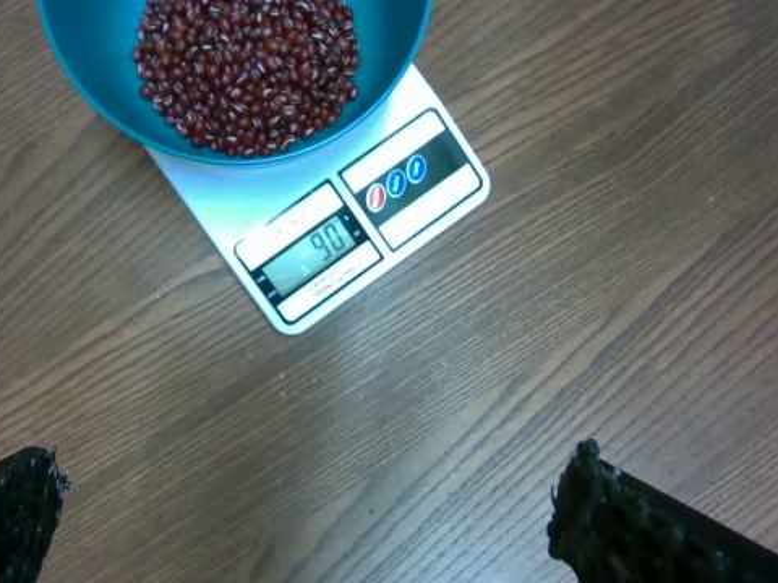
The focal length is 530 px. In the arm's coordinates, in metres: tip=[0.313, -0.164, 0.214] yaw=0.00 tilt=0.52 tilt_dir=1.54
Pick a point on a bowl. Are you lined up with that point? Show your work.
Bowl: at (89, 73)
Where the gripper would land: (307, 372)
Gap right in the image ≈ -0.099 m
Gap up in the image ≈ 0.140 m
Image right, in the arm's axes = (cos(yaw), sin(yaw)) = (cos(0.00), sin(0.00)) = (1.000, 0.000)
Image up, in the arm's axes = (-sin(yaw), cos(yaw)) = (0.000, 1.000)
Move = gap right × image right + gap up × image up = -0.099 × (1.000, 0.000) + 0.140 × (0.000, 1.000) = (-0.099, 0.140) m
New position = tip + move = (0.313, -0.164) + (-0.099, 0.140) = (0.214, -0.024) m
Length of the move = √((-0.099)² + 0.140²) = 0.171 m
Lined up (within 0.02 m)? 0.171 ≥ 0.02, so no
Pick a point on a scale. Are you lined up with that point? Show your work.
Scale: at (355, 229)
Where the gripper would land: (307, 372)
Gap right in the image ≈ 0.026 m
Gap up in the image ≈ 0.083 m
Image right, in the arm's axes = (cos(yaw), sin(yaw)) = (cos(0.00), sin(0.00)) = (1.000, 0.000)
Image up, in the arm's axes = (-sin(yaw), cos(yaw)) = (0.000, 1.000)
Move = gap right × image right + gap up × image up = 0.026 × (1.000, 0.000) + 0.083 × (0.000, 1.000) = (0.026, 0.083) m
New position = tip + move = (0.313, -0.164) + (0.026, 0.083) = (0.339, -0.081) m
Length of the move = √(0.026² + 0.083²) = 0.087 m
Lined up (within 0.02 m)? 0.087 ≥ 0.02, so no
